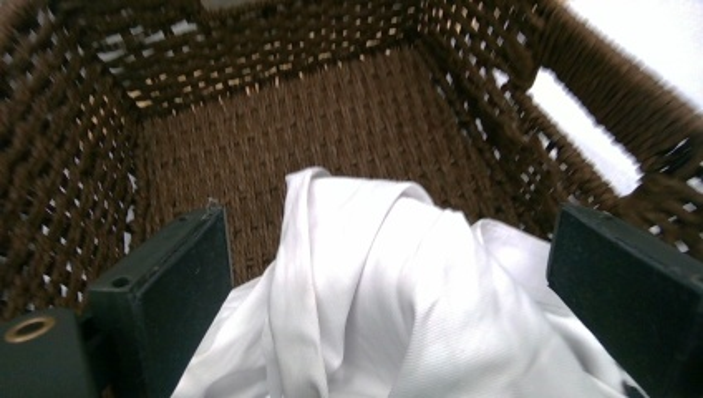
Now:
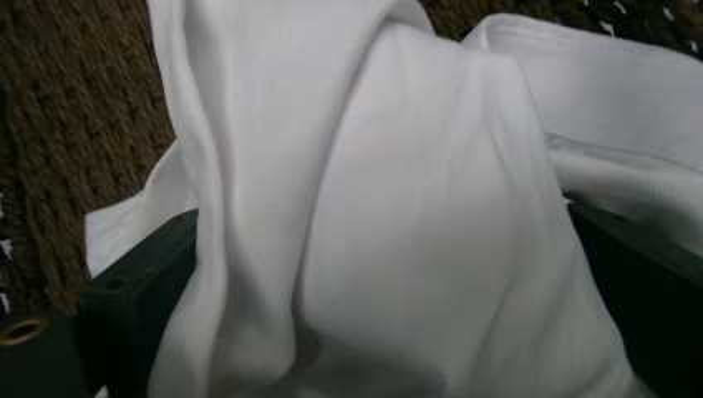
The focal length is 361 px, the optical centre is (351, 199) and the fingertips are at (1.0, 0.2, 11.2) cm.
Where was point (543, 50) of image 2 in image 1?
[511, 243]
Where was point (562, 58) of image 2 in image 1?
[523, 250]
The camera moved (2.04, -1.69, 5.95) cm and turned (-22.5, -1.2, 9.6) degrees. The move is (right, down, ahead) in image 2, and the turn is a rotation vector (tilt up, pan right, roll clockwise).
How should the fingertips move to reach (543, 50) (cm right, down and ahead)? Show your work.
Match in image 1: (511, 243)
Lens distortion: small
Without the rotation = (511, 243) rotated by (22.5, 1.2, -9.6) degrees = (521, 69)
Disparity in x = 521 - 543 = -22 px
Pixels from centre = 521 - 351 = 170 px
Depth = (focal length * move right - pixels from centre * move ahead) / disparity = (361 * 2.04 - 170 * 5.95) / (-22) = (736.44 - 1011.5) / (-22) = -275.06 / (-22) = 12.5 cm
Right of the camera = (x - centre x) * depth / focal length = (543 - 351) * 12.5 / 361 = 6.6 cm
Down from the camera = (y - centre y) * depth / focal length = (50 - 199) * 12.5 / 361 = -5.2 cm
Offset = (right, down, depth) - fingertips = (6.6, -5.2, 12.5) - (1.0, 0.2, 11.2) = (5.6, -5.4, 1.3) cm
Between the fingers? no
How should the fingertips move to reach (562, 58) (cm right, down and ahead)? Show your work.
Match in image 1: (523, 250)
Lens distortion: small
Without the rotation = (523, 250) rotated by (22.5, 1.2, -9.6) degrees = (533, 74)
Disparity in x = 533 - 562 = -29 px
Pixels from centre = 533 - 351 = 182 px
Depth = (focal length * move right - pixels from centre * move ahead) / disparity = (361 * 2.04 - 182 * 5.95) / (-29) = (736.44 - 1082.9) / (-29) = -346.46 / (-29) = 11.9 cm
Right of the camera = (x - centre x) * depth / focal length = (562 - 351) * 11.9 / 361 = 7.0 cm
Down from the camera = (y - centre y) * depth / focal length = (58 - 199) * 11.9 / 361 = -4.6 cm
Offset = (right, down, depth) - fingertips = (7.0, -4.6, 11.9) - (1.0, 0.2, 11.2) = (6.0, -4.8, 0.7) cm
Between the fingers? no
